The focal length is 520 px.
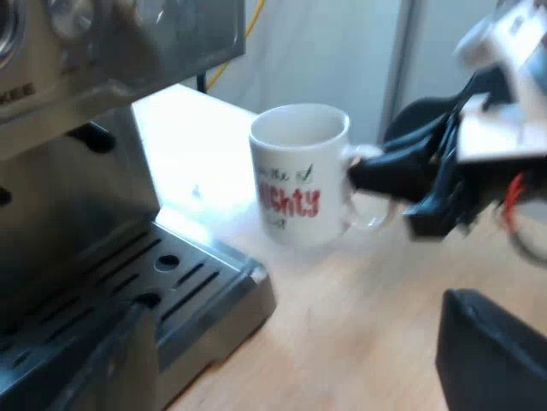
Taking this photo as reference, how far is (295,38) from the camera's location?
140.5 cm

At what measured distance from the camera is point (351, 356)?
1.356ft

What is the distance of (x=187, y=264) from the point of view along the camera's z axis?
0.406 metres

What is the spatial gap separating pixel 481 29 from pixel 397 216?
284 millimetres

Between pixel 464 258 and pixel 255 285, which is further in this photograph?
pixel 464 258

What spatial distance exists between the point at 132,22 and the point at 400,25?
1.109m

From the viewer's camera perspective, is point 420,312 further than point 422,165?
Yes

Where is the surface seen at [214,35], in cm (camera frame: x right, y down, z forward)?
(-3.5, -9.7, 27.5)

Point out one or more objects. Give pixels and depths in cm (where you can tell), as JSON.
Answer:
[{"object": "mug", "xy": [300, 172], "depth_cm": 38.1}, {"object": "worktop", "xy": [359, 333], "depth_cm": 43.2}, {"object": "espresso machine", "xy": [77, 128]}]

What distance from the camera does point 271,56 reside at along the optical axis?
4.866ft

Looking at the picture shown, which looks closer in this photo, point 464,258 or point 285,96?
point 464,258

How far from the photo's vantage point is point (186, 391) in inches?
15.03

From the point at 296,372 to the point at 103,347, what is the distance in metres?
0.323

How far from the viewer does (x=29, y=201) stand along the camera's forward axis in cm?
34.9

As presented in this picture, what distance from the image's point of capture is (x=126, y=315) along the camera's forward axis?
0.106 meters

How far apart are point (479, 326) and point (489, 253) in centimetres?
45.7

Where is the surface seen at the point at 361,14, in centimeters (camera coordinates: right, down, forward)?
(19.4, -49.2, 125.7)

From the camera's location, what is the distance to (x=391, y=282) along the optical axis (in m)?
0.483
